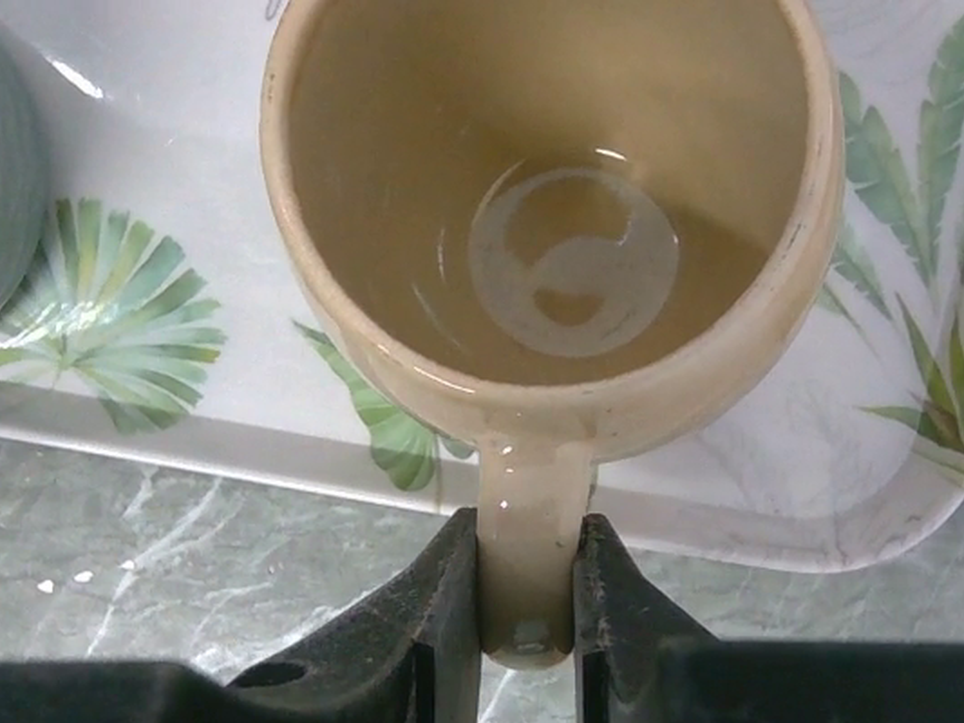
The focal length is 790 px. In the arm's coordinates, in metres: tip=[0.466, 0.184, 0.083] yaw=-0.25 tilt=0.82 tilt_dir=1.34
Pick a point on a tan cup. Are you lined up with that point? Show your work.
Tan cup: at (554, 163)
Spot straight below the gripper: (535, 528)
Error right in the image ≈ 0.003 m
Error up in the image ≈ 0.078 m
Image right, in the arm's axes = (cos(yaw), sin(yaw)) = (cos(-0.25), sin(-0.25)) = (0.969, -0.247)
Image up, in the arm's axes = (-sin(yaw), cos(yaw)) = (0.247, 0.969)
Move = error right × image right + error up × image up = 0.003 × (0.969, -0.247) + 0.078 × (0.247, 0.969) = (0.022, 0.075) m
Target = tip + move = (0.466, 0.184) + (0.022, 0.075) = (0.488, 0.259) m
Distance to move = √(0.022² + 0.075²) = 0.078 m
Lined up (within 0.02 m)? 0.078 ≥ 0.02, so no
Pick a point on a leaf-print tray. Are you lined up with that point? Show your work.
Leaf-print tray: at (154, 360)
Spot straight below the gripper: (535, 528)
Error right in the image ≈ -0.106 m
Error up in the image ≈ 0.034 m
Image right, in the arm's axes = (cos(yaw), sin(yaw)) = (cos(-0.25), sin(-0.25)) = (0.969, -0.247)
Image up, in the arm's axes = (-sin(yaw), cos(yaw)) = (0.247, 0.969)
Move = error right × image right + error up × image up = -0.106 × (0.969, -0.247) + 0.034 × (0.247, 0.969) = (-0.094, 0.059) m
Target = tip + move = (0.466, 0.184) + (-0.094, 0.059) = (0.372, 0.243) m
Distance to move = √((-0.094)² + 0.059²) = 0.111 m
Lined up (within 0.02 m)? 0.111 ≥ 0.02, so no
